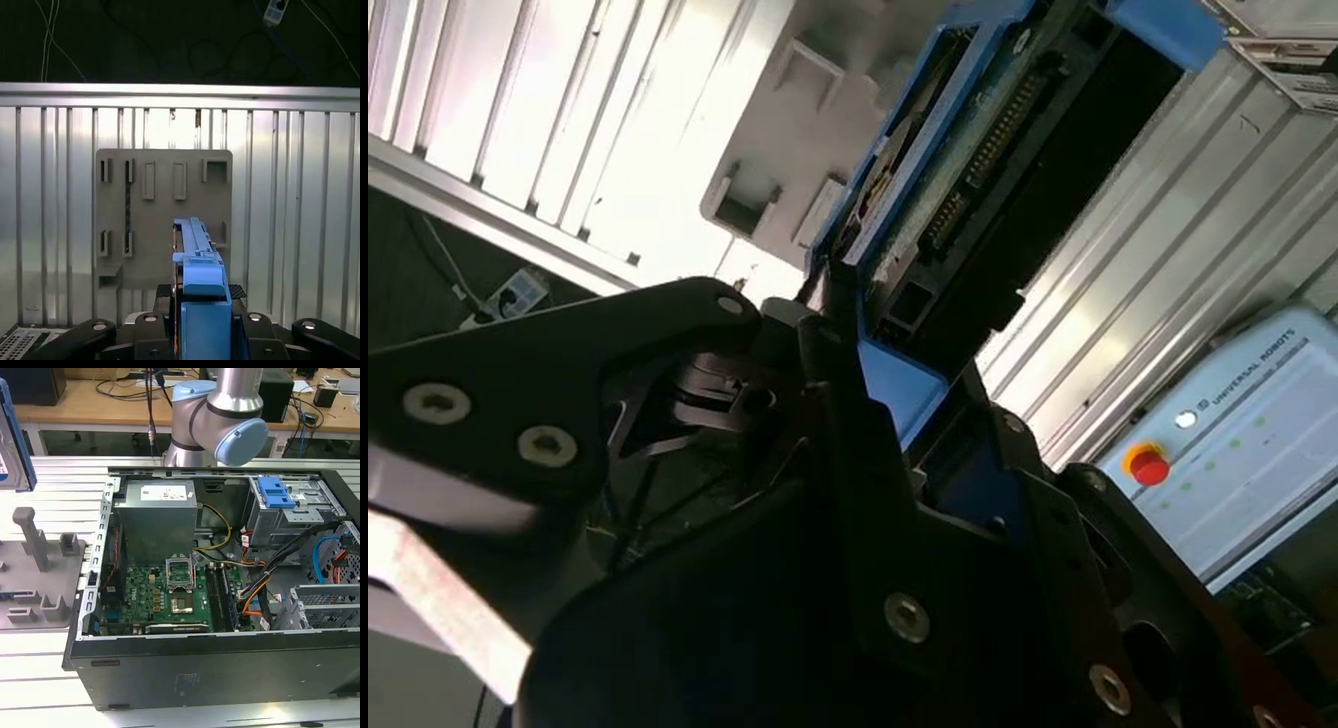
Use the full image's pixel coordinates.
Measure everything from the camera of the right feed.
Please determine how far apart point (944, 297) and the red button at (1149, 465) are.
The segment joining point (944, 297) and the red button at (1149, 465) has a length of 45.1 cm.
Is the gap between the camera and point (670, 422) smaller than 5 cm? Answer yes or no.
No
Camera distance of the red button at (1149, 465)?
In camera coordinates, the red button at (1149, 465) has a depth of 50.0 cm.
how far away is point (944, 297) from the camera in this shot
The estimated depth of point (944, 297) from the camera is 12.5 cm.
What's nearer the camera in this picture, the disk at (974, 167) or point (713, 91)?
Between the disk at (974, 167) and point (713, 91), the one more in the foreground is the disk at (974, 167).
